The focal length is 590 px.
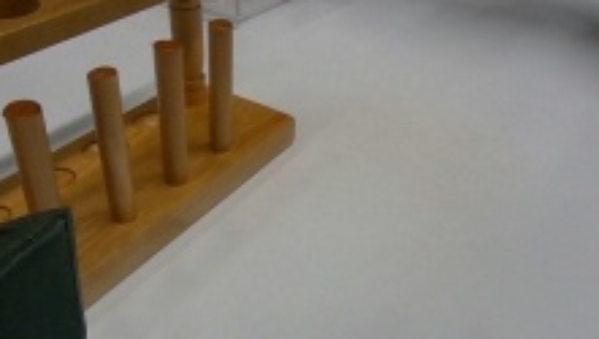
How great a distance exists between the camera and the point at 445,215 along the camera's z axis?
258 mm

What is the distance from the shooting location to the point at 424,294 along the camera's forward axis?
0.713 ft

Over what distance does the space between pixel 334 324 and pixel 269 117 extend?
0.12 metres

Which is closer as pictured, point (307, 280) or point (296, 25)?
point (307, 280)

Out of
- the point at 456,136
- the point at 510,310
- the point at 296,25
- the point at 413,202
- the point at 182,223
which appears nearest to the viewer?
the point at 510,310

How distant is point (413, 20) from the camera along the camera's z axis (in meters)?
0.45

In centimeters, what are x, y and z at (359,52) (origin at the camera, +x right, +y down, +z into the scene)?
(4.0, -7.7, 39.6)

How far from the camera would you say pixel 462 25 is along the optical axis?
450 mm

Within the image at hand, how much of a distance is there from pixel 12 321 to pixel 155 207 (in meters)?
0.16

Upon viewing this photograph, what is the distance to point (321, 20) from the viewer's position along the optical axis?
441 millimetres

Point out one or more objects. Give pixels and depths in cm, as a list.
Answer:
- long wooden test-tube rack (33, 153): 17.0 cm

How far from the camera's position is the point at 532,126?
0.33m

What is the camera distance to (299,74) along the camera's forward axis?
1.201 ft

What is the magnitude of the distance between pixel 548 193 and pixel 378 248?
0.10m

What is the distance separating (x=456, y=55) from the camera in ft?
1.32

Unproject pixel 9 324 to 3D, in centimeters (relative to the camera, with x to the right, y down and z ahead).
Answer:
(-3.4, 1.8, 6.9)

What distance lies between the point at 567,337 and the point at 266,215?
4.96 inches

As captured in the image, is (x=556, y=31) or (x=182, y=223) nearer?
(x=182, y=223)
